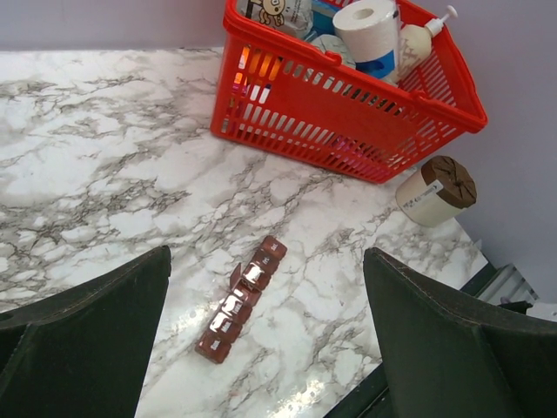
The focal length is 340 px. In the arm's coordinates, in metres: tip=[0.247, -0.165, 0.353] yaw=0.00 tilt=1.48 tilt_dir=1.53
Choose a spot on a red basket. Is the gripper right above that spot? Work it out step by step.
Red basket: pixel (292, 104)
Where the gripper would land: (166, 374)
Gap right in the image: about 0.106 m
Gap up in the image: about 0.372 m
Image right, in the arm's axes = (cos(yaw), sin(yaw)) = (cos(0.00), sin(0.00)) = (1.000, 0.000)
Image up, in the arm's axes = (-sin(yaw), cos(yaw)) = (0.000, 1.000)
Move = gap right * image right + gap up * image up = 0.106 * (1.000, 0.000) + 0.372 * (0.000, 1.000) = (0.106, 0.372) m
Target = tip + move = (0.247, -0.165) + (0.106, 0.372) = (0.353, 0.207) m
Distance to move = sqrt(0.106^2 + 0.372^2) = 0.387 m
Lined up (within 0.02 m)? 0.387 >= 0.02, so no
